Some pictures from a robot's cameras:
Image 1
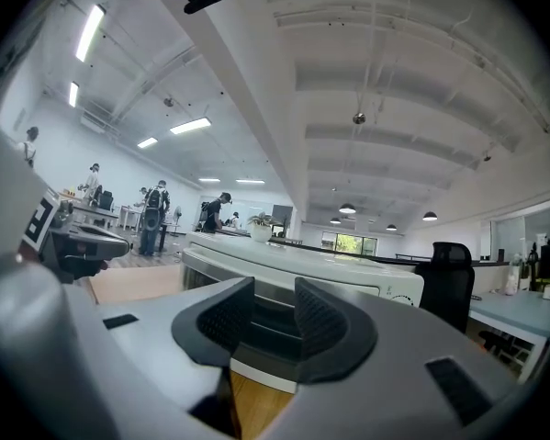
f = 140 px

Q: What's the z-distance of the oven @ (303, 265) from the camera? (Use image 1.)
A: The oven @ (303, 265) appears at a camera distance of 0.18 m.
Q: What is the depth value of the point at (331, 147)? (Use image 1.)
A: The point at (331, 147) has a depth from the camera of 3.37 m.
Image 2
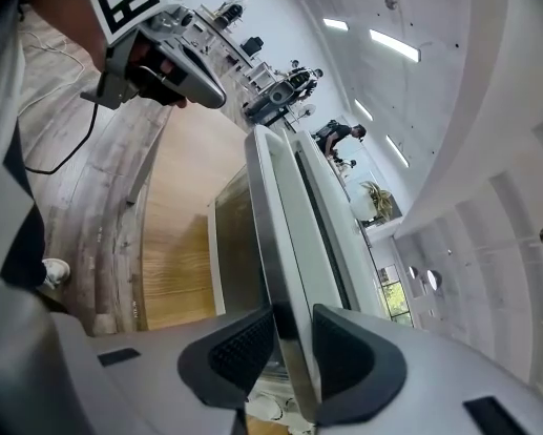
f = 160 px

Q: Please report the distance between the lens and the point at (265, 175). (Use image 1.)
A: The point at (265, 175) lies at roughly 5.74 m from the camera.
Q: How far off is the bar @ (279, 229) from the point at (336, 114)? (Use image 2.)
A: Going straight from the point at (336, 114) to the bar @ (279, 229) covers 7.41 m.
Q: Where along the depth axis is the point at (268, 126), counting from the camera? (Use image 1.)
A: The depth of the point at (268, 126) is 1.32 m.
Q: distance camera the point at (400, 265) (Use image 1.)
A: From where the picture was taken, the point at (400, 265) is about 0.67 m away.
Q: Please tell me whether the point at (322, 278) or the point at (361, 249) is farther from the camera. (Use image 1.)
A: When the point at (322, 278) and the point at (361, 249) are compared by camera distance, the farther is the point at (361, 249).
